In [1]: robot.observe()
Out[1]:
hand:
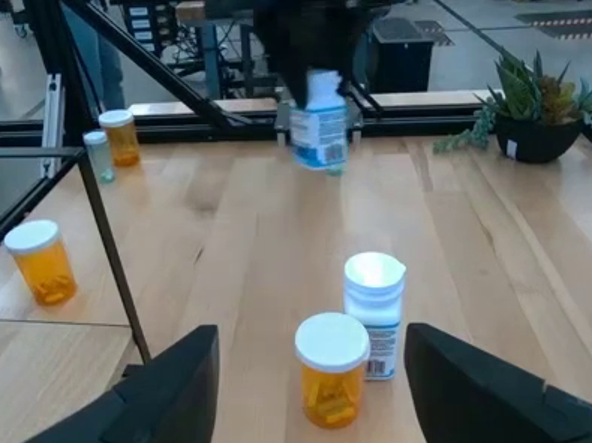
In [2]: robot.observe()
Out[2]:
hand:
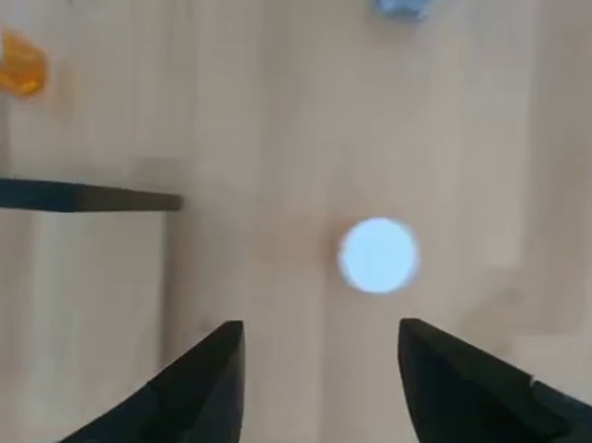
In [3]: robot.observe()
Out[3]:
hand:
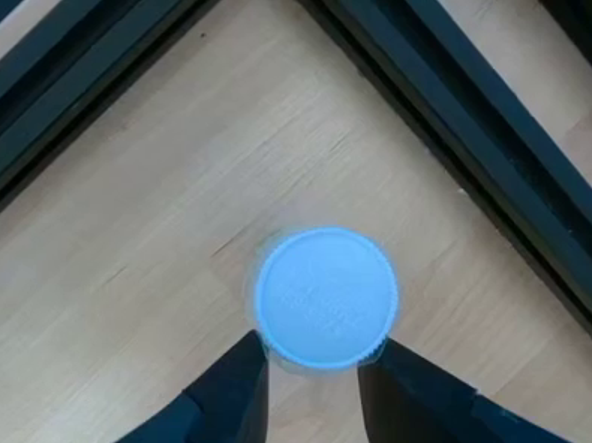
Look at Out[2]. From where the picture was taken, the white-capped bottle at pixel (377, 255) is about 0.287 m away.
